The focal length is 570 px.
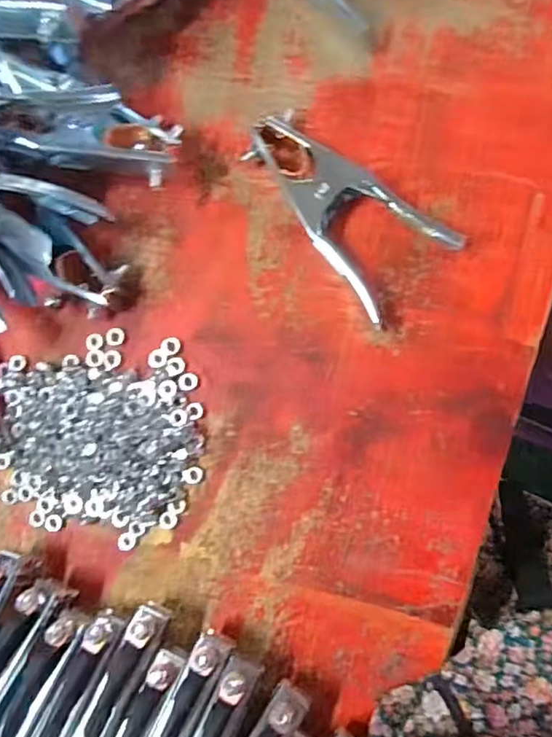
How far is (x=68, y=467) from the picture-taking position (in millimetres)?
425

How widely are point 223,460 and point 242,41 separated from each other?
31.0 cm

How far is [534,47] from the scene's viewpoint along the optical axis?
1.267 feet

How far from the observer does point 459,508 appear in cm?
37.8

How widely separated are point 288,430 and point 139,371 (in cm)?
12.1

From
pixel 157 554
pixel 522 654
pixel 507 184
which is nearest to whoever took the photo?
pixel 522 654

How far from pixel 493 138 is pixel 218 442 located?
0.945ft

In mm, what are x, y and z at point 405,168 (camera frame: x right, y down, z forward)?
(93, -141, 405)

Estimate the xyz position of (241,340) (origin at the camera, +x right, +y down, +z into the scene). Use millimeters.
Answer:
(-24, -20, 422)

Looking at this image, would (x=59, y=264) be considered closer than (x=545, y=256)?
No

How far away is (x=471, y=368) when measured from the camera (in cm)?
38.5

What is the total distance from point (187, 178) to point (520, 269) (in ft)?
0.826

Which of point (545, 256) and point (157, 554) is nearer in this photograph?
point (545, 256)

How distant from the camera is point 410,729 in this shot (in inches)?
13.11

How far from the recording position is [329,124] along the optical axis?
417mm

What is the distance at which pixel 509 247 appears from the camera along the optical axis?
0.383 meters

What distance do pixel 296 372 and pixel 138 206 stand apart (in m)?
0.178

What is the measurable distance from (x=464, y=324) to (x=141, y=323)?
0.238 m

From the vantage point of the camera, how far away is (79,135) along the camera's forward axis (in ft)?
1.333

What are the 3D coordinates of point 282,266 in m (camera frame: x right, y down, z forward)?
(0.006, -0.073, 0.420)

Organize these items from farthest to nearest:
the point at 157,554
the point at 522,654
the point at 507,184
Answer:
the point at 157,554, the point at 507,184, the point at 522,654

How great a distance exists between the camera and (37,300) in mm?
443
